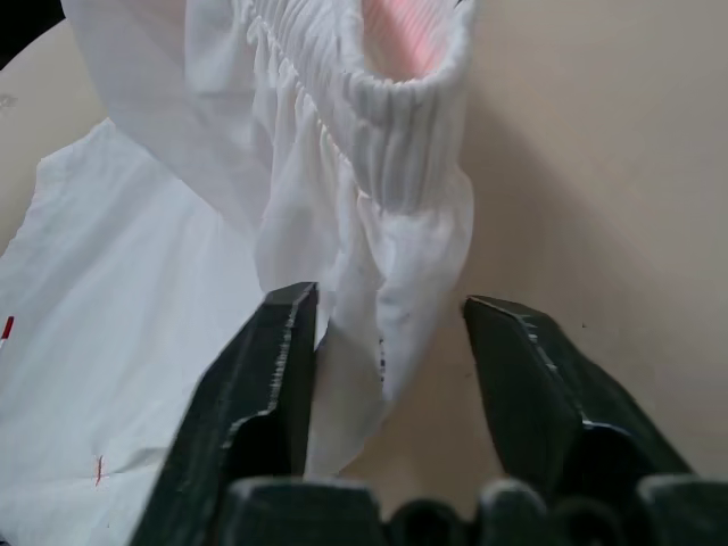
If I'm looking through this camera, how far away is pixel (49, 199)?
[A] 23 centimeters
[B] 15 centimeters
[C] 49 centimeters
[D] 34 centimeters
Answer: D
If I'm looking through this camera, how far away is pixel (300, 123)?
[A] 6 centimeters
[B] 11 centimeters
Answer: B
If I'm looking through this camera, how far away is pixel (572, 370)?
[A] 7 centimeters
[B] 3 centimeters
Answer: A
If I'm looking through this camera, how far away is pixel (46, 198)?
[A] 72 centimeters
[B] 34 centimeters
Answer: B
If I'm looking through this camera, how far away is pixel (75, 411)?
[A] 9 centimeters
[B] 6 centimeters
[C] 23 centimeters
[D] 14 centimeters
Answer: C
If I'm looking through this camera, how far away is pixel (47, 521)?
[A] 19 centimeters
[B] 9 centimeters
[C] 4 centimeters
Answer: A
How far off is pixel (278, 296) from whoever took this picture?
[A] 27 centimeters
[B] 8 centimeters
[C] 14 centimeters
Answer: B
